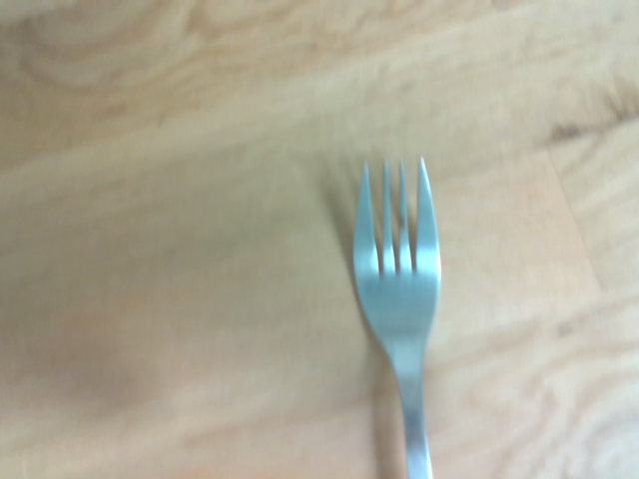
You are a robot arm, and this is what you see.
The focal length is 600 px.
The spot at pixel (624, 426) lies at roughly 19.6 centimeters from the camera.
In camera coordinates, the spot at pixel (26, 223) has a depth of 20.5 centimeters.
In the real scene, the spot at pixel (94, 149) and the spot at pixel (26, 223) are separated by 3.3 centimeters, point to point.
